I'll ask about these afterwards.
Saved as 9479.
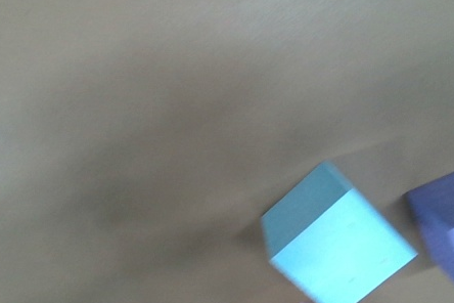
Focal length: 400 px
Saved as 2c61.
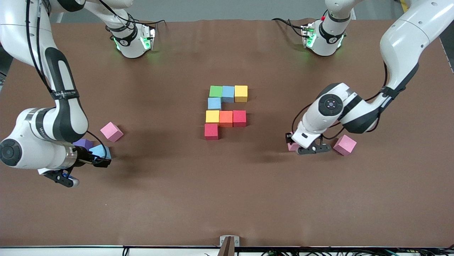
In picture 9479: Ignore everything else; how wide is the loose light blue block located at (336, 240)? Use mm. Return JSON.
{"estimate_mm": 80}

